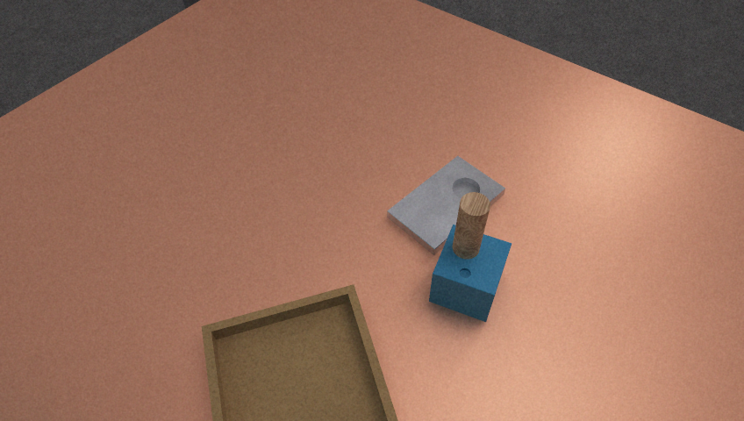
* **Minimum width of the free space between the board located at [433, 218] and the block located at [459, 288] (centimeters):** 1.0 cm
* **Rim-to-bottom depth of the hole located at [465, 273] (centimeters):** 0.4 cm
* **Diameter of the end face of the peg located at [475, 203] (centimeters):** 2.6 cm
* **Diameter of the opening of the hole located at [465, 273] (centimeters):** 1.1 cm
